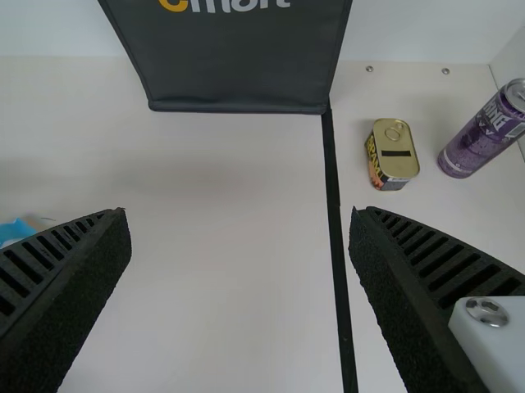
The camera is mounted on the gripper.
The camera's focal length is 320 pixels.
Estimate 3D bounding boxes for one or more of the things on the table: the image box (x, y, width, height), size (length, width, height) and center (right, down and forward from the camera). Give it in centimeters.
gold tin can: [365, 119, 55, 72], [10.4, 6.3, 4.2], [18.8, -5.9, 48.1] cm

